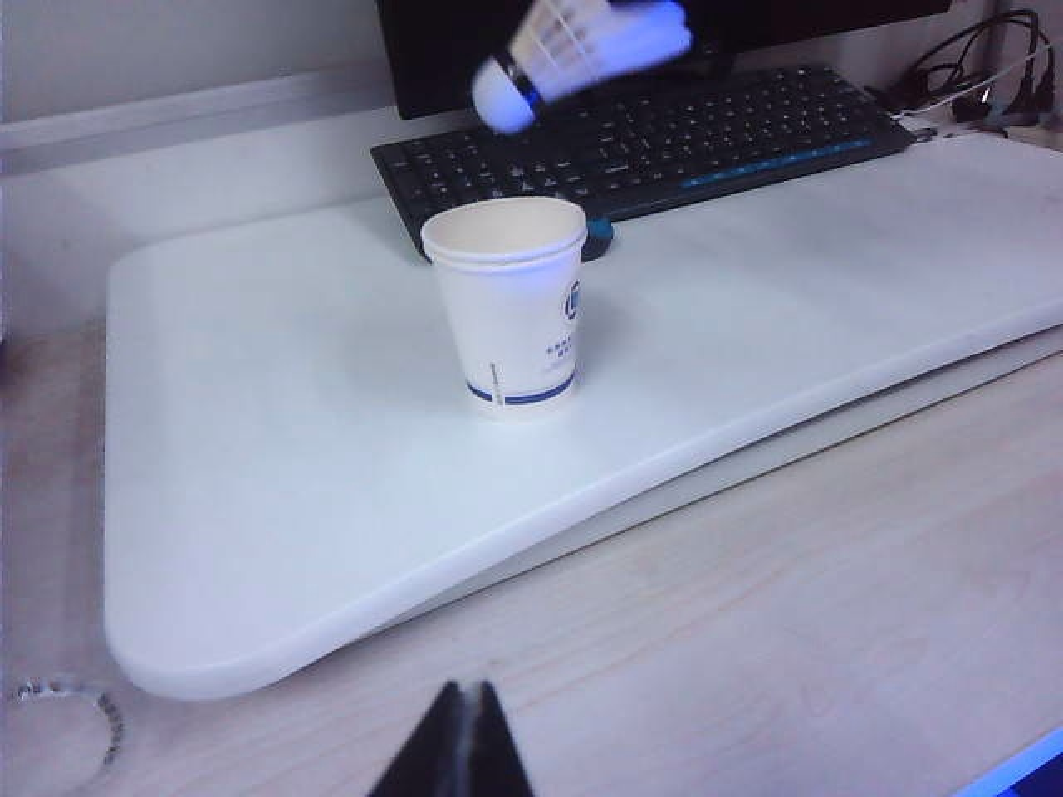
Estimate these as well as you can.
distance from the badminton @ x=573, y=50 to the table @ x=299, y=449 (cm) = 22
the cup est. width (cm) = 6
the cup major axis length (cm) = 10
